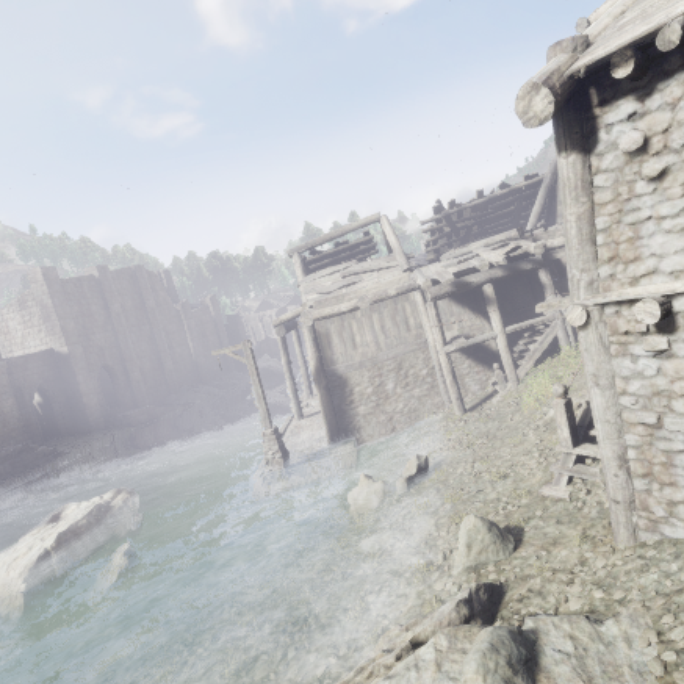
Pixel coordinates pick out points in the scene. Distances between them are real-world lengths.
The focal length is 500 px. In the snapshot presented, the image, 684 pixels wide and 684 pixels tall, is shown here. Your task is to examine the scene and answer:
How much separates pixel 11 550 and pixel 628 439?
18.2 metres

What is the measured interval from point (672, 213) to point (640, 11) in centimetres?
263

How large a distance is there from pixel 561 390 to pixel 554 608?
4.20 m

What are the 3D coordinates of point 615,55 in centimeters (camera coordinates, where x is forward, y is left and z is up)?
(538, -318, 331)

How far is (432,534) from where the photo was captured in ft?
35.2

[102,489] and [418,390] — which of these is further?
[102,489]

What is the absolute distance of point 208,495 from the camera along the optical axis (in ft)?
72.0

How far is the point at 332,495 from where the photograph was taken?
16488 millimetres

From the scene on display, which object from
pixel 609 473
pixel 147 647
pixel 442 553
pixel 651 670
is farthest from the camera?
pixel 147 647

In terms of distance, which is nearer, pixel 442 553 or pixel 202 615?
pixel 442 553

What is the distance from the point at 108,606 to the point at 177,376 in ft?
124

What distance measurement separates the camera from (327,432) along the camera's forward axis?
2144 cm

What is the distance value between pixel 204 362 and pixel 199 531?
125 feet

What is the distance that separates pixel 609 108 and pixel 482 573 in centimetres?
737

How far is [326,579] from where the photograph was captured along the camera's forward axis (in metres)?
11.1

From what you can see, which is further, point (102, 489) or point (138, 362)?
point (138, 362)

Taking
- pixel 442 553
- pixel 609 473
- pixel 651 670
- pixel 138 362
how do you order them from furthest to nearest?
pixel 138 362 > pixel 442 553 > pixel 609 473 > pixel 651 670

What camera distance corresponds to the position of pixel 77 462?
109ft

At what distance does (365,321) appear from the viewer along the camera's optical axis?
21229 mm

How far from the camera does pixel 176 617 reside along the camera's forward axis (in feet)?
40.7

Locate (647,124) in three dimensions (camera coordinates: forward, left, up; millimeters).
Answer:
(5583, -3681, 2618)

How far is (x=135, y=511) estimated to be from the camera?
1968cm

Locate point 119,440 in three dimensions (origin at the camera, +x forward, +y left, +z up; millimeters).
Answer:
(37882, 15526, -6970)
